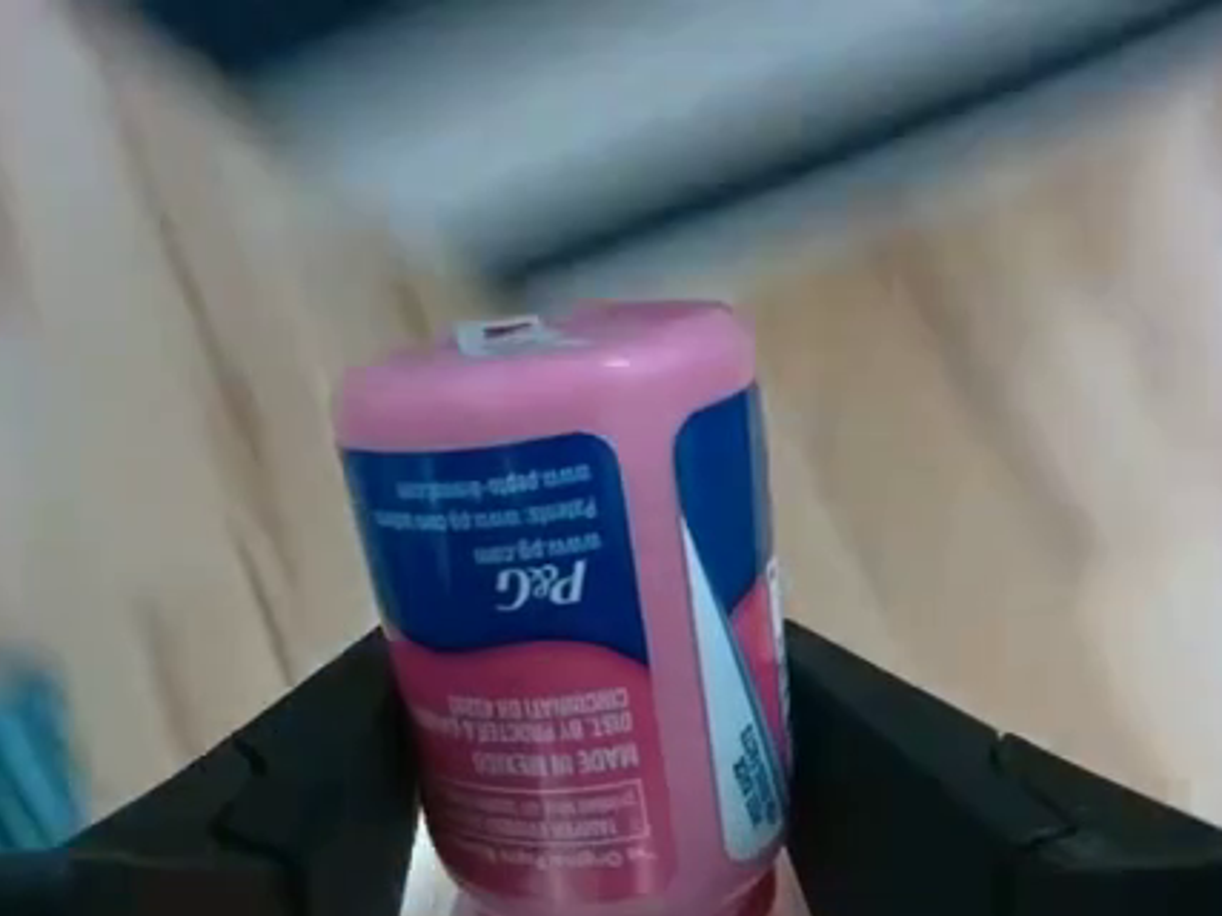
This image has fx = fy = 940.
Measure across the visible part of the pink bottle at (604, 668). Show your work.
Actual size: about 3.4 cm
Edges: (402, 694), (780, 647)
Apparent size = sqrt((780 - 402)^2 + (694 - 647)^2) = 381 px
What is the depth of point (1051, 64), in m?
0.263
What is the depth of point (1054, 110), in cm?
26.2
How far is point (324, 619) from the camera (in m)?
0.292
